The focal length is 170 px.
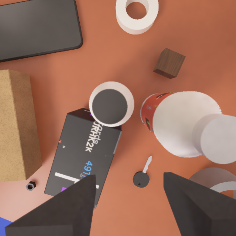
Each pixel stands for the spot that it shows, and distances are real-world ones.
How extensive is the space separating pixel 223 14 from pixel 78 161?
0.955 ft

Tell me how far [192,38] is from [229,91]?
0.335ft

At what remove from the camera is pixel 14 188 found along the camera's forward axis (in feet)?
0.97

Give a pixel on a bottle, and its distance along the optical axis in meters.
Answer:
(182, 121), 0.132 meters

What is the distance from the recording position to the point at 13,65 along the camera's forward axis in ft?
0.88

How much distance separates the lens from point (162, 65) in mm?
239

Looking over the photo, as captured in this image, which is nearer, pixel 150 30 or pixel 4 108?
pixel 4 108

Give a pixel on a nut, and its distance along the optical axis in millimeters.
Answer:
(29, 187), 291 millimeters

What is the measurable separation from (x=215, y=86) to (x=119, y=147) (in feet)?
0.58

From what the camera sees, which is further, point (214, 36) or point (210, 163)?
point (210, 163)

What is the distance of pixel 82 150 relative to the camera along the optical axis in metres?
0.20

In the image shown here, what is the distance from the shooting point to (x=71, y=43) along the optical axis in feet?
0.84

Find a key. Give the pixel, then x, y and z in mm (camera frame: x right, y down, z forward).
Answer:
[142, 176], at (41, 96, 287)

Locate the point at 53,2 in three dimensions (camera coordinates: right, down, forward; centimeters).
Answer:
(-9.0, -16.3, 25.0)

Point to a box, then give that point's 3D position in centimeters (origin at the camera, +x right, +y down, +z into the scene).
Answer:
(83, 152), at (-3.9, 3.9, 19.6)

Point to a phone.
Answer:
[36, 27]

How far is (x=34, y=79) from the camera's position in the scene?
0.891ft

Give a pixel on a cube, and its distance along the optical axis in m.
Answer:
[169,63], 0.239 m

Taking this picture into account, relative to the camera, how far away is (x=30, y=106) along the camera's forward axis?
0.874 ft

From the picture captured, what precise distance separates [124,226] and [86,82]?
25.5cm

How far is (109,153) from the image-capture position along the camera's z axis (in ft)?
0.64

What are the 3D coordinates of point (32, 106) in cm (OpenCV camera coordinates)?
(-13.2, -1.9, 27.1)

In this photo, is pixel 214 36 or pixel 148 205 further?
pixel 148 205
